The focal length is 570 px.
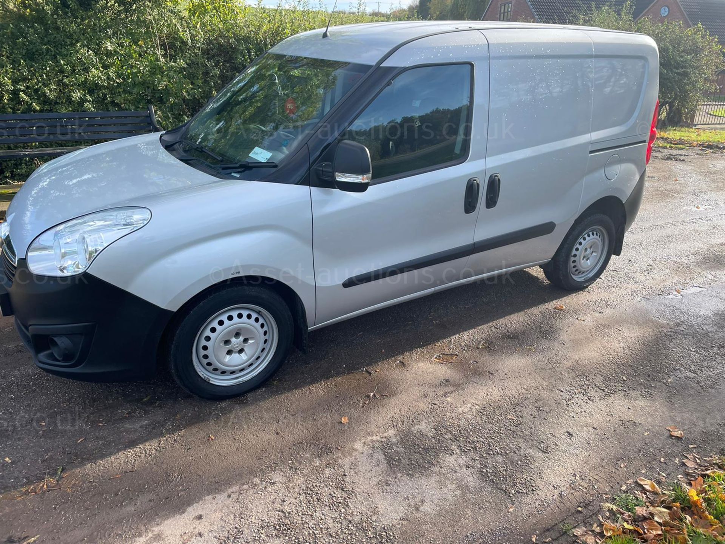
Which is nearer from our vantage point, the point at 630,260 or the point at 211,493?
the point at 211,493

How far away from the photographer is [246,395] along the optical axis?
3625 mm

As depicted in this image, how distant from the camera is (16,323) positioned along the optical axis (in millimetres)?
3238

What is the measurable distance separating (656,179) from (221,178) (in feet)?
27.6

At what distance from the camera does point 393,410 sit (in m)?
3.54

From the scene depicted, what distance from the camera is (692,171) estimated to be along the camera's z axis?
10172 millimetres

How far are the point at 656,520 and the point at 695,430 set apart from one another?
3.21 feet

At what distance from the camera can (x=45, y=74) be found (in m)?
7.60

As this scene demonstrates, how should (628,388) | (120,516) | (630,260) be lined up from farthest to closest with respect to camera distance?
(630,260) → (628,388) → (120,516)

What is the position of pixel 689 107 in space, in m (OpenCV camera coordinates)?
(9.97, -5.01, 17.27)

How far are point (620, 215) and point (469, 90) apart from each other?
7.00ft

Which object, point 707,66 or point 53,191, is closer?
point 53,191

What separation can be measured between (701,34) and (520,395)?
1800 centimetres

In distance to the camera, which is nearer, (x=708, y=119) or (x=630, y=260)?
(x=630, y=260)

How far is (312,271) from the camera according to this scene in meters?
3.49

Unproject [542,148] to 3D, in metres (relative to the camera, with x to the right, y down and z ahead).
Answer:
(1.35, -0.93, 4.24)

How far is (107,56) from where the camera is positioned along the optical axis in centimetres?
820

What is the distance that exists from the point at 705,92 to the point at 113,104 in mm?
17729

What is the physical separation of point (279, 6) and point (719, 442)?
9499 mm

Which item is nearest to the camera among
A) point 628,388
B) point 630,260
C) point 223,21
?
point 628,388

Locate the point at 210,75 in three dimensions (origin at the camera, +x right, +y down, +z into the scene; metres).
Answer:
(-2.45, -3.17, 9.14)

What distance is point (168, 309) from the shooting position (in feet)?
10.1

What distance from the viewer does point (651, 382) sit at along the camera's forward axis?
392cm
